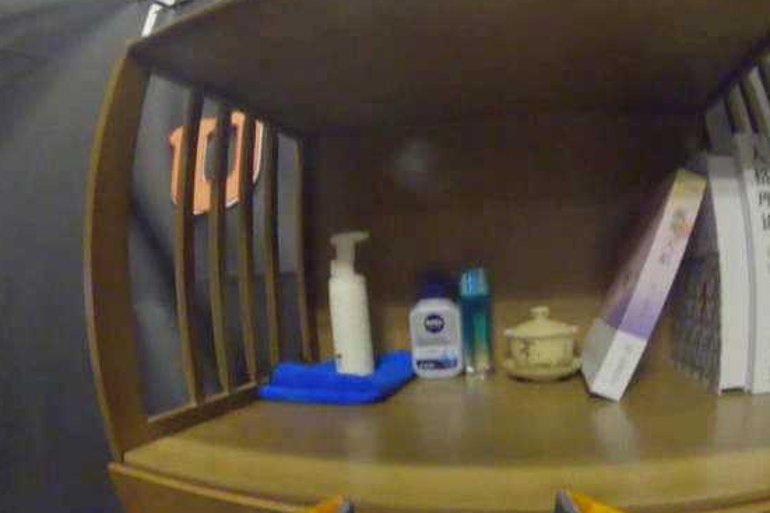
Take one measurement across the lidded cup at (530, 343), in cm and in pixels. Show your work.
Real size ≈ 7.5 cm
Edge pixels: (505, 343), (576, 343)
Size in pixels = 576 - 505 = 71 px
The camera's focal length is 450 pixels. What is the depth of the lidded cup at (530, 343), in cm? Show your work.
Depth = focal length * real size / size in pixels = 450 * 7.5 / 71 = 47.5 cm
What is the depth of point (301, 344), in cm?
56.5
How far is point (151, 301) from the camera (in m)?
0.959
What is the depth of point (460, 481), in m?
0.238
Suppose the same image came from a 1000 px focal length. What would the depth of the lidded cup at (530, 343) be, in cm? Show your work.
Depth = focal length * real size / size in pixels = 1000 * 7.5 / 71 = 105.6 cm
